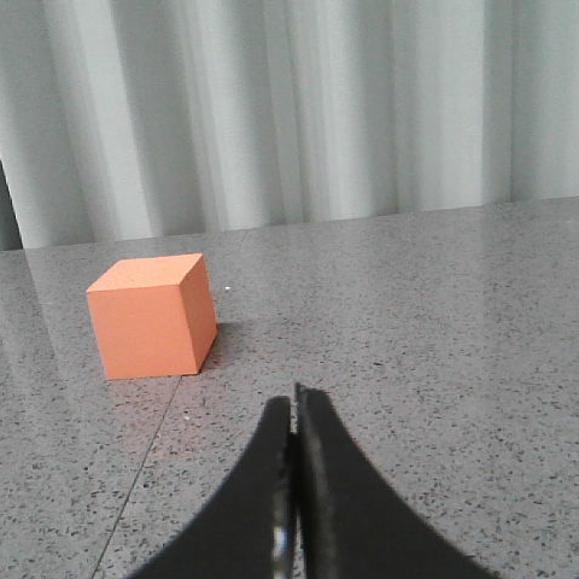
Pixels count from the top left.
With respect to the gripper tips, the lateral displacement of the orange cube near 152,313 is 8.7 cm left.
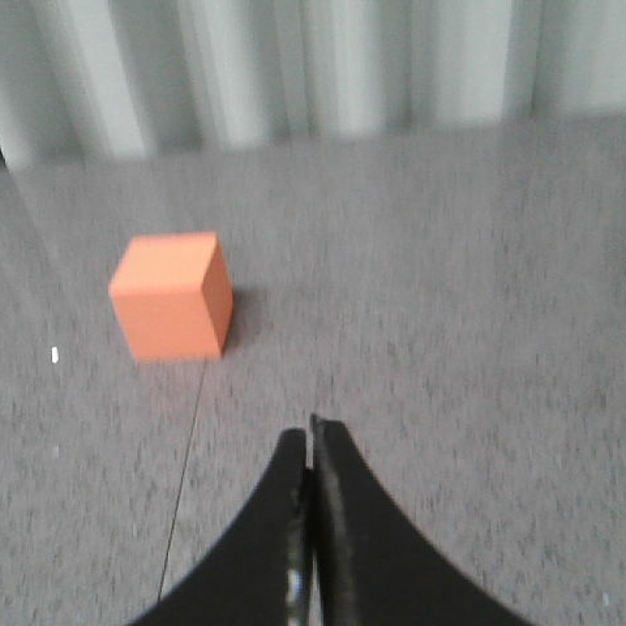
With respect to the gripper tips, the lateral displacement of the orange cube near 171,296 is 8.6 cm left.
